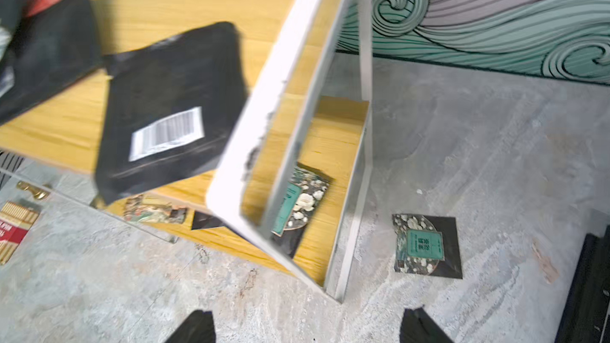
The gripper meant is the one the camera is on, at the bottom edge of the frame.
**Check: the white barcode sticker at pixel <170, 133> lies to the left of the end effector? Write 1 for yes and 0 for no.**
1

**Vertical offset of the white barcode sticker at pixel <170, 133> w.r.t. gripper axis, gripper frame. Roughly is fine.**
4cm up.

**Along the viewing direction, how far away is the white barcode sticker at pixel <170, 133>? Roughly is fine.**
13cm.

